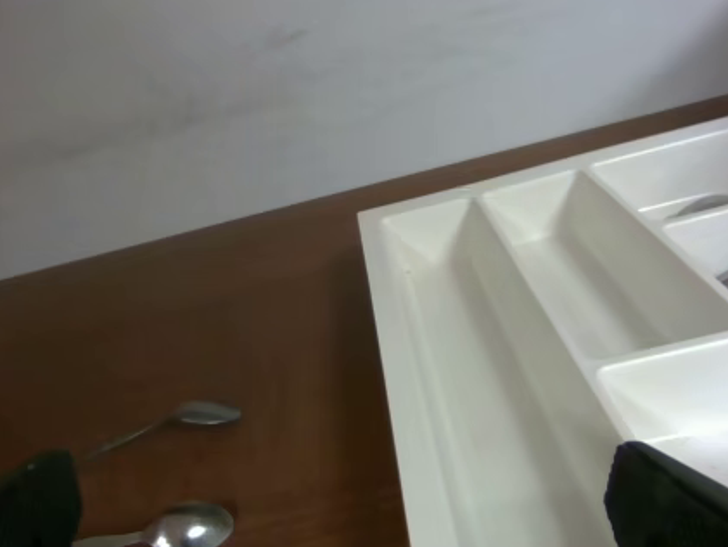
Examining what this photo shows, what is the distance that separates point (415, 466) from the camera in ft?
0.767

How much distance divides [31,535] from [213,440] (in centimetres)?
27.5

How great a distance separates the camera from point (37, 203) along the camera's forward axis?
23.55 inches

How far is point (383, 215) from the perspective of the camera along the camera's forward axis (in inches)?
17.16

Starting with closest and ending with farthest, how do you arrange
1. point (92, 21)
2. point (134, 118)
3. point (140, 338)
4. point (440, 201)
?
point (440, 201) < point (140, 338) < point (92, 21) < point (134, 118)

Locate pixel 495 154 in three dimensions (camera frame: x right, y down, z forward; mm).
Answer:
(139, -126, 601)

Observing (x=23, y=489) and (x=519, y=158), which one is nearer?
(x=23, y=489)

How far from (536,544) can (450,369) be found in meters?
0.120

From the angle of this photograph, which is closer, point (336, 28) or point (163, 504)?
point (163, 504)

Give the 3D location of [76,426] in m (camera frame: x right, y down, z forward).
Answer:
(-0.201, 0.107, 0.384)

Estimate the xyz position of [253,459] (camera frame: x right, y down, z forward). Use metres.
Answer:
(-0.064, 0.108, 0.323)

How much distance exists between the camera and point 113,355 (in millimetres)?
450

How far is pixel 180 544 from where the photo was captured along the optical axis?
0.280m

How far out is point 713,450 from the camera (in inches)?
10.30

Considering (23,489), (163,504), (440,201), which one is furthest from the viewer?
(440,201)

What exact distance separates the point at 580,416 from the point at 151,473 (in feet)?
0.803

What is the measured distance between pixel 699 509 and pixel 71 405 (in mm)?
429

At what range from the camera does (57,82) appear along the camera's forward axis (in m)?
0.539

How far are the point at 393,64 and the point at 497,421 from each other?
1.243 feet

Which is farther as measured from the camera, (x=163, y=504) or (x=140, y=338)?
(x=140, y=338)

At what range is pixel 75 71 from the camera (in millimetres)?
535

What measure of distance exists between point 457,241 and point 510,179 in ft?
0.206

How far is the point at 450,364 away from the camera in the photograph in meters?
0.350
